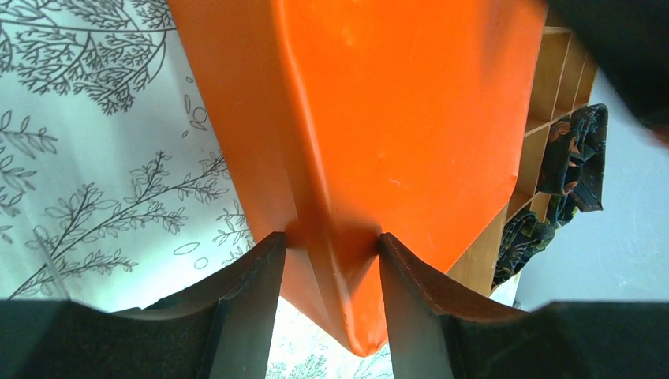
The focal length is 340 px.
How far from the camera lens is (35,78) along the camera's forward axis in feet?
0.325

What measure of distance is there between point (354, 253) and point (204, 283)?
60 mm

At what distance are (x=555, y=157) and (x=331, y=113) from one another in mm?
336

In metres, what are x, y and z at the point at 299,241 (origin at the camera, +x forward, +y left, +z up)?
(0.133, 0.015, -0.019)

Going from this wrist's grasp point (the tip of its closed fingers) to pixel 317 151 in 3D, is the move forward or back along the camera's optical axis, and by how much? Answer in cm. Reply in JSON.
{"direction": "back", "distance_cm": 4.4}

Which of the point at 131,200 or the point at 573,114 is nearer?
the point at 131,200

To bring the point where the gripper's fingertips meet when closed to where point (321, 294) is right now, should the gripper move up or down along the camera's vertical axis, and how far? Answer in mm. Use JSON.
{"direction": "down", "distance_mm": 24}

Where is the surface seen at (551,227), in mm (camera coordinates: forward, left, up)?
(347, -221, -35)

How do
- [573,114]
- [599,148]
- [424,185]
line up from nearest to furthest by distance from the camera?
[424,185] → [573,114] → [599,148]

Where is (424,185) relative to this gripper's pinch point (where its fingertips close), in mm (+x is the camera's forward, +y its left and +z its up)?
(11, -44, 22)

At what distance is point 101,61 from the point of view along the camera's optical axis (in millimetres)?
109

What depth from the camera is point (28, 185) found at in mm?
105

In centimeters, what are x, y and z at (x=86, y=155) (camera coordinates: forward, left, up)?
(11.3, 8.4, 1.3)

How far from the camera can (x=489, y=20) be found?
6.53 inches

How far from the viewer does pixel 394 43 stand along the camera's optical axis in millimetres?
118

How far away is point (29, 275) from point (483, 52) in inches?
8.29

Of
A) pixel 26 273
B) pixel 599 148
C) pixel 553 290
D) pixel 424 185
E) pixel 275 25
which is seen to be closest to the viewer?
pixel 275 25

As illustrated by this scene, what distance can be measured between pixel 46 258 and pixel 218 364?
0.090 meters

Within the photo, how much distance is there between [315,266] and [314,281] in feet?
0.036

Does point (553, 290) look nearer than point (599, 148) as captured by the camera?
No

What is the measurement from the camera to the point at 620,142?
1.874ft

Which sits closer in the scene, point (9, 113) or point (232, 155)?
point (9, 113)

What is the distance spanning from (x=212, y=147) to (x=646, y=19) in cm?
17.5

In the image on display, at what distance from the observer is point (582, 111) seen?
0.412m

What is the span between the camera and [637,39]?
0.430ft

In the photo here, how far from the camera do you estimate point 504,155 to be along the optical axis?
0.772 feet

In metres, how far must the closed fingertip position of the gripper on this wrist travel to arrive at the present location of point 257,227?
0.037
